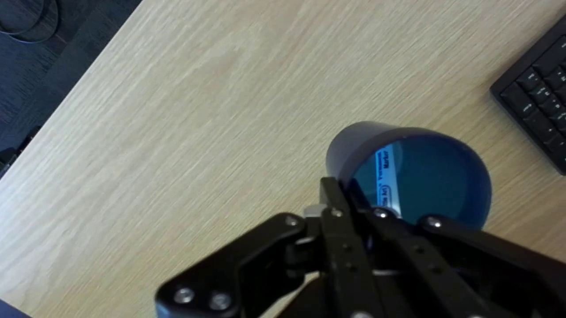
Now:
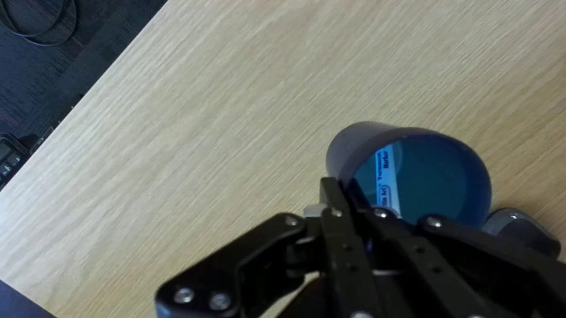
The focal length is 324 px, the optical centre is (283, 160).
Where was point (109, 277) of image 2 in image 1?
[72, 284]
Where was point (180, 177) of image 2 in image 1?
[126, 202]
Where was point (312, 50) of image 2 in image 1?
[235, 92]
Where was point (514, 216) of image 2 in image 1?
hidden
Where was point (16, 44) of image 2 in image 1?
[2, 42]
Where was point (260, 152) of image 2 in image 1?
[195, 180]
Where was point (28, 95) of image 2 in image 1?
[17, 91]
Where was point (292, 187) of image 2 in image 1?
[226, 209]
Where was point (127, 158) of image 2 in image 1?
[78, 187]
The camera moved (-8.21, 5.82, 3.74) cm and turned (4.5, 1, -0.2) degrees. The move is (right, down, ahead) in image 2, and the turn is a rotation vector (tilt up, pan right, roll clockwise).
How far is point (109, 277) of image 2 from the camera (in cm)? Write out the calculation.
Same point in image 1: (72, 284)
Lens distortion: small
With the camera's turn undone = (72, 284) rotated by (-4.5, -1, 0.2) degrees = (56, 315)
Disparity in x = 56 - 109 = -53 px
Pixels from centre = 56 - 283 = -227 px
Depth = (focal length * move right - pixels from centre * move ahead) / disparity = (324 * (-8.21) - (-227) * 3.74) / (-53) = (-2660.04 - (-848.98)) / (-53) = -1811.06 / (-53) = 34.2 cm
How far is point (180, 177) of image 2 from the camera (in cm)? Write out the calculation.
Same point in image 1: (126, 202)
Lens distortion: small
With the camera's turn undone = (126, 202) rotated by (-4.5, -1, 0.2) degrees = (117, 228)
Disparity in x = 117 - 180 = -63 px
Pixels from centre = 117 - 283 = -166 px
Depth = (focal length * move right - pixels from centre * move ahead) / disparity = (324 * (-8.21) - (-166) * 3.74) / (-63) = (-2660.04 - (-620.84)) / (-63) = -2039.2 / (-63) = 32.4 cm
